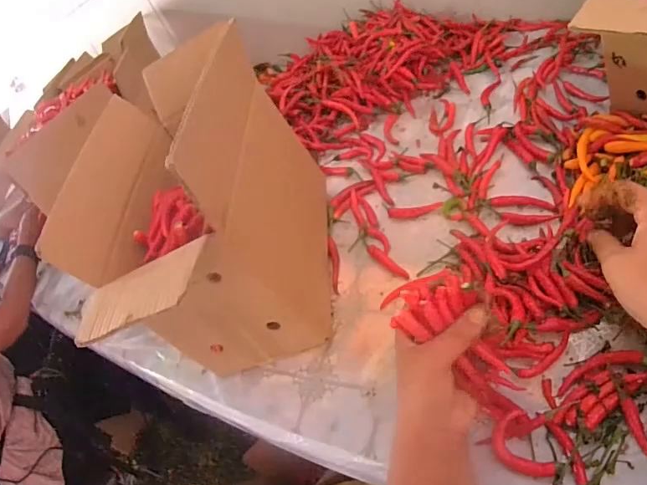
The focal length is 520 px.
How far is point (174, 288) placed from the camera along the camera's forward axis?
367 millimetres

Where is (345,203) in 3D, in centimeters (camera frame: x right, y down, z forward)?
(2.7, -4.9, 64.9)

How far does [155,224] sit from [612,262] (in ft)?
1.388

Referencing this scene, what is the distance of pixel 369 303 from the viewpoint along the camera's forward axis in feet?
1.749

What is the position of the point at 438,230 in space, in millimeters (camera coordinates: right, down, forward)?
(126, -13, 553)

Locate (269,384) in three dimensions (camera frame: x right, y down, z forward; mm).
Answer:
(-61, 149, 531)

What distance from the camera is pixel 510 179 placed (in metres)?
0.549

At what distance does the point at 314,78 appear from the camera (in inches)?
35.02

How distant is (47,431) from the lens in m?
0.983

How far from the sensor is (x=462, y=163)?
1.978 feet

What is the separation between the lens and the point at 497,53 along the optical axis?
72.4 cm

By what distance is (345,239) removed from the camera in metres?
0.615

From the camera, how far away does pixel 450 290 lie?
1.186 feet
